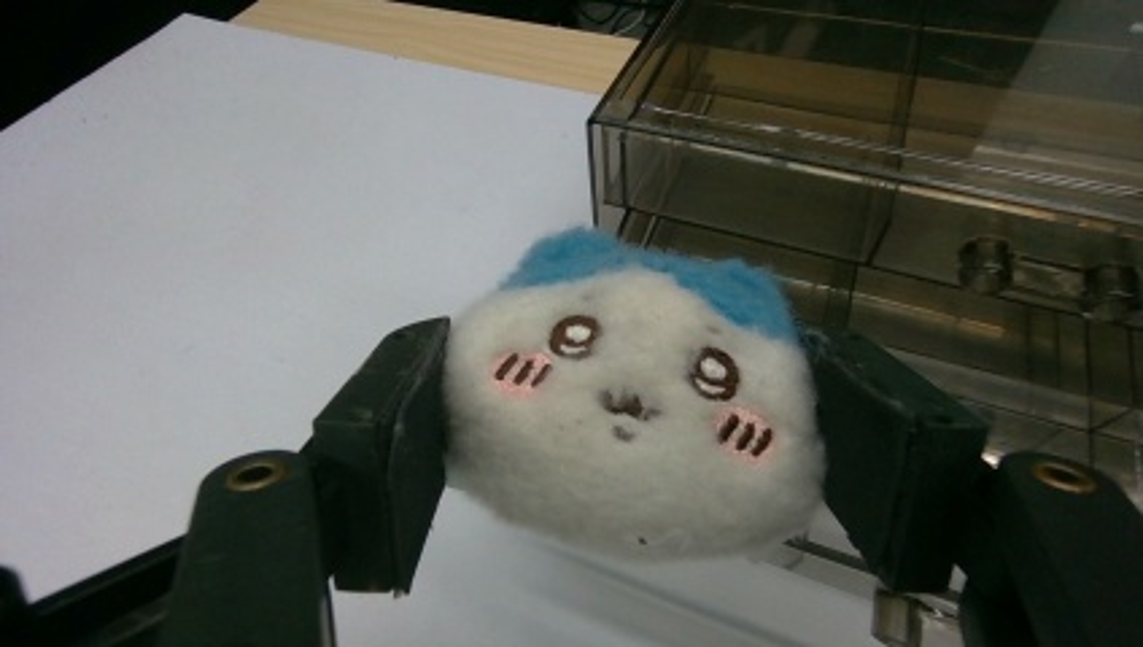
The Euclidean distance from the box seen at (x=766, y=141) to the small plush toy seen at (x=637, y=446) measures 10.7 cm.
Side to side, the width of the small plush toy is about 5.0 cm.
The box is at a depth of 14.7 cm.
